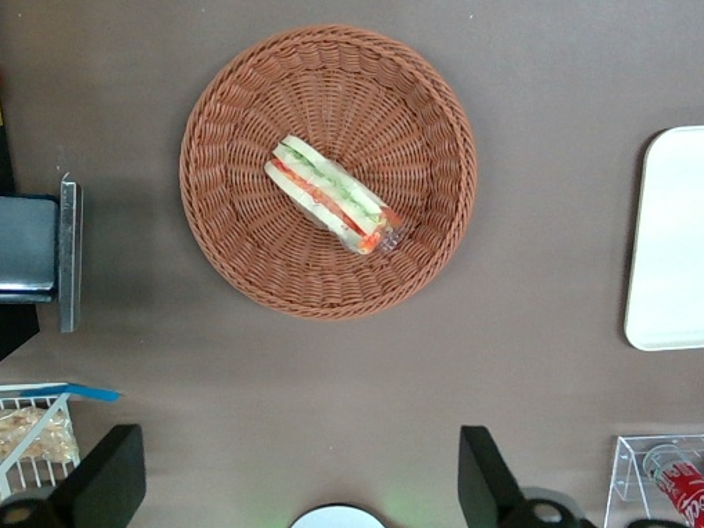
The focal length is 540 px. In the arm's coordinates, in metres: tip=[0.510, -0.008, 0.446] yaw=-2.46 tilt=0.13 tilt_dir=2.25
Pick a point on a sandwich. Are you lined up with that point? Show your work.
Sandwich: at (331, 194)
Where the gripper would land: (329, 212)
Error right in the image ~ 0.001 m
Error up in the image ~ 0.014 m
Image right, in the arm's axes = (cos(yaw), sin(yaw)) = (cos(-2.46), sin(-2.46)) = (-0.777, -0.630)
Image up, in the arm's axes = (-sin(yaw), cos(yaw)) = (0.630, -0.777)
Move = error right * image right + error up * image up = 0.001 * (-0.777, -0.630) + 0.014 * (0.630, -0.777) = (0.008, -0.012) m
Target = tip + move = (0.510, -0.008) + (0.008, -0.012) = (0.518, -0.020) m
Distance to move = sqrt(0.008**2 + (-0.012)**2) = 0.014 m
Lined up (within 0.02 m)? 0.014 < 0.02, so yes
